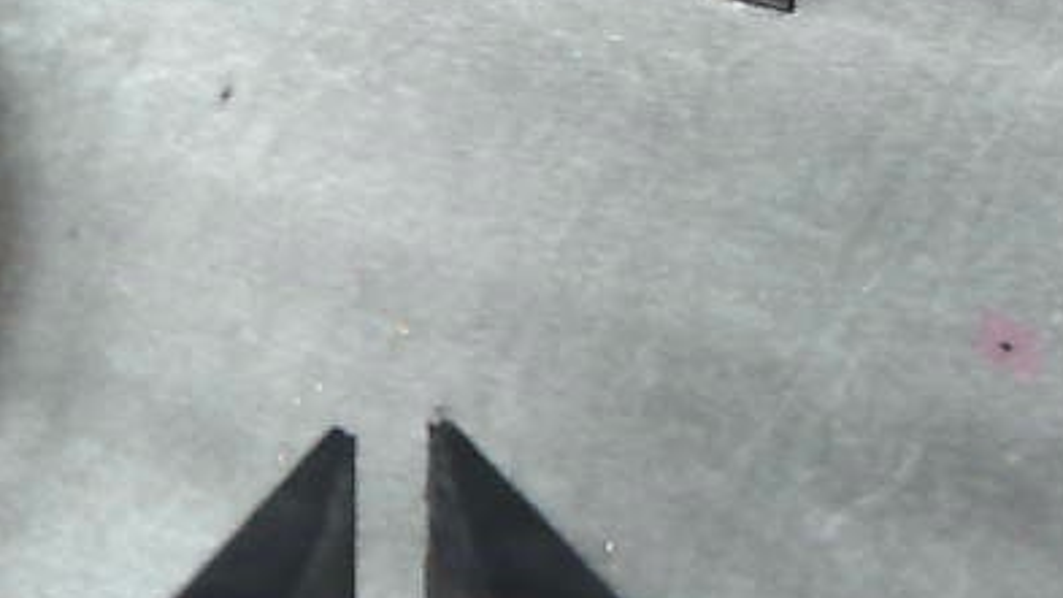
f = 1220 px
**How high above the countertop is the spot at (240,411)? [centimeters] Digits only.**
0.0

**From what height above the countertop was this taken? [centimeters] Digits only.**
22.7

